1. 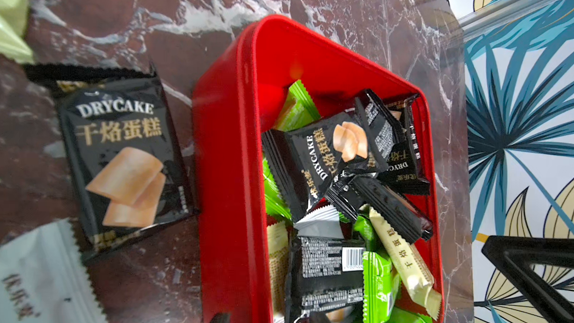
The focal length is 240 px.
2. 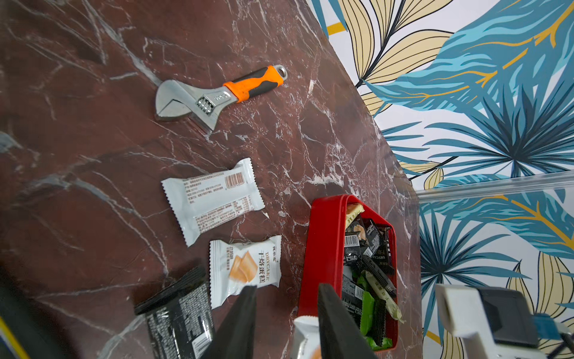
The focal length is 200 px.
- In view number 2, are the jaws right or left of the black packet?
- Right
